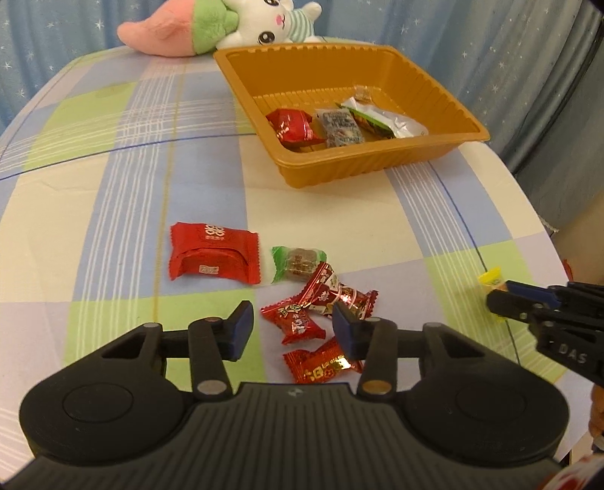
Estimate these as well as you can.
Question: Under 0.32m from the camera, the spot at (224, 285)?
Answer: Yes

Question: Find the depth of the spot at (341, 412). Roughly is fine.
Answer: The spot at (341, 412) sits about 0.05m away.

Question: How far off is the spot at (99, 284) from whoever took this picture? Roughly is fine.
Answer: Its depth is about 0.18m.

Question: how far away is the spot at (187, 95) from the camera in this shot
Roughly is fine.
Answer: 0.32m from the camera.

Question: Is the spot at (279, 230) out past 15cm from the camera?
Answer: Yes

